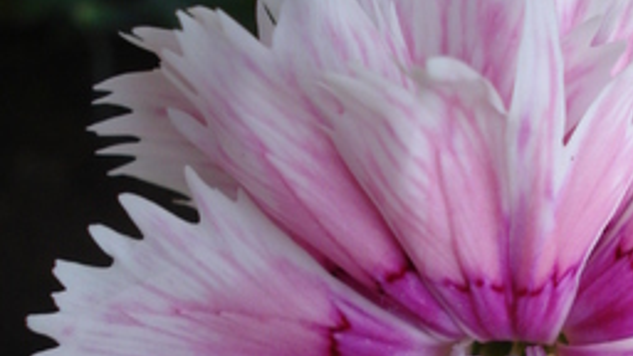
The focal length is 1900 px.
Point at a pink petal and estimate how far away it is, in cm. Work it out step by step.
Location: (218, 327)
Edges: (30, 322), (446, 347)
Size in the image = √((446 - 30)² + (347 - 322)²) = 417 px
Physical size ≈ 2.3 cm
Distance from the camera = focal length · physical size / size in the image = 1900 · 2.3 / 417 = 10.5 cm
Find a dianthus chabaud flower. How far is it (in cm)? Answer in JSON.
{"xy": [508, 302], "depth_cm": 10.6}
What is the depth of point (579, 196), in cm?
10.1
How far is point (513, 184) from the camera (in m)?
0.100
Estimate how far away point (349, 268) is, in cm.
10.7
